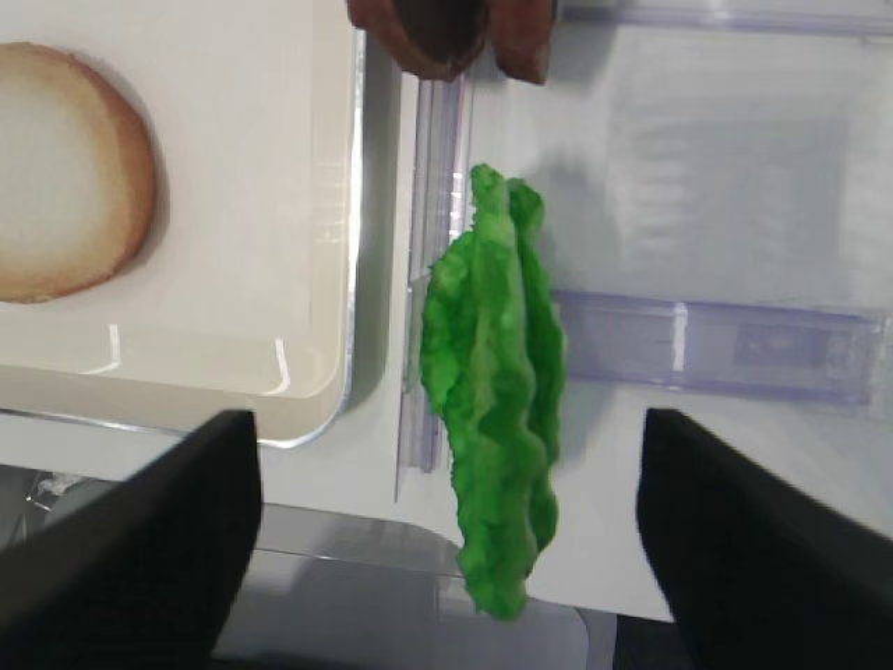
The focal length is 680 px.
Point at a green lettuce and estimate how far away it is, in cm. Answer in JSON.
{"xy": [497, 378], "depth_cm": 13.4}
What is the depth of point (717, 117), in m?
0.236
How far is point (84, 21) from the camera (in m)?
0.257
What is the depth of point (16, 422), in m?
0.299
